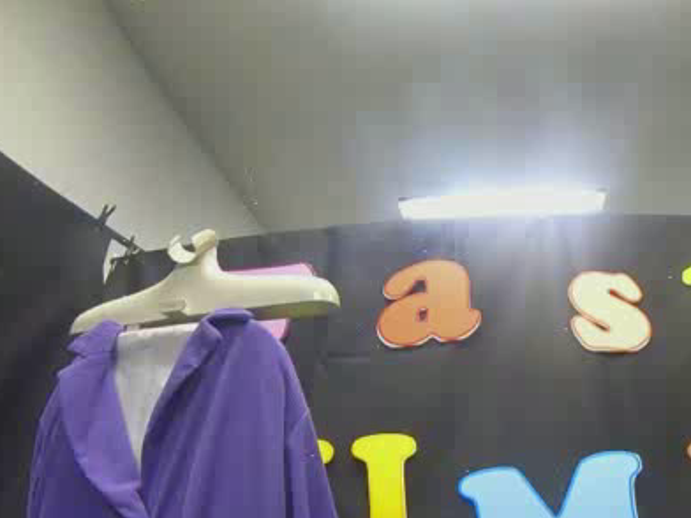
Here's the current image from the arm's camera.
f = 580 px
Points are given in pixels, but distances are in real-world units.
pixel <460, 175> → pixel <198, 166> length: 1.42 metres.
pixel <633, 259> → pixel <256, 453> length: 1.04 metres.
pixel <104, 291> → pixel <499, 101> length: 1.96 metres.
